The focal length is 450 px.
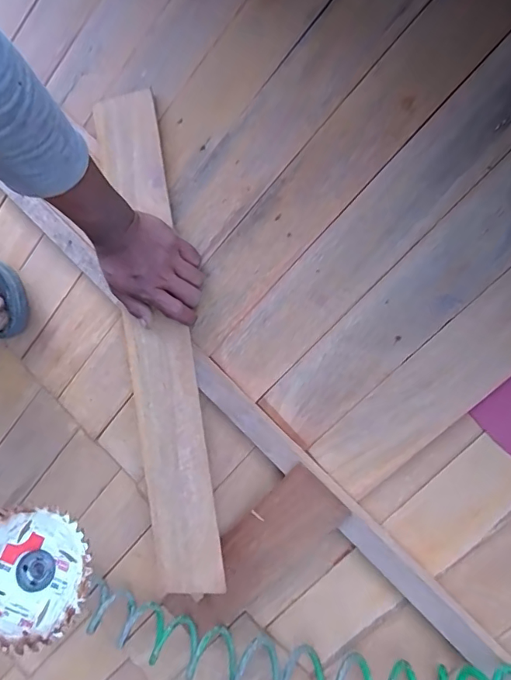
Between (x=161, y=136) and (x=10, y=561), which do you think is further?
(x=161, y=136)

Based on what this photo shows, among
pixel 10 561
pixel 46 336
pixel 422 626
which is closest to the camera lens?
pixel 10 561

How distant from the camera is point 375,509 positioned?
50.1cm

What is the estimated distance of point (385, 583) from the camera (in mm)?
499

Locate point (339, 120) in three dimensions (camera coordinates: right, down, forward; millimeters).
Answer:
(89, -231, 478)

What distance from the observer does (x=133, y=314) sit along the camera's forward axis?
52.9 cm

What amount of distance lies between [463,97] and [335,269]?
0.20 m

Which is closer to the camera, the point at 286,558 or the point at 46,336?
the point at 286,558

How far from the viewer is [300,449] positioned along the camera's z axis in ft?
1.71

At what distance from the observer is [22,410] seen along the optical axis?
64.5cm

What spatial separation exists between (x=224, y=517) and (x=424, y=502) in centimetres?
23.2

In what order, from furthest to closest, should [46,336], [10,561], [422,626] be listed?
[46,336]
[422,626]
[10,561]

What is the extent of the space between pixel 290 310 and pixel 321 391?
0.320ft

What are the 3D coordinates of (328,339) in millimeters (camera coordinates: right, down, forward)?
(80, -1, 500)

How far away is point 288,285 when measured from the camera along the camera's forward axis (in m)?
0.51

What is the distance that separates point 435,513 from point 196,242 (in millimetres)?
410

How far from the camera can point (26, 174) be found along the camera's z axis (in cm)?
38.9

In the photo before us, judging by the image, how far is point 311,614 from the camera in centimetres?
54.1

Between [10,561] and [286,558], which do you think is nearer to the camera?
[10,561]

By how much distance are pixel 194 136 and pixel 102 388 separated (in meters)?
0.34

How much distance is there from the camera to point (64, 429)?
2.057 feet

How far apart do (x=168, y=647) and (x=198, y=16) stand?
0.80 m

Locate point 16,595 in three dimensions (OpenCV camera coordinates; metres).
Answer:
(-0.176, 0.188, 0.328)
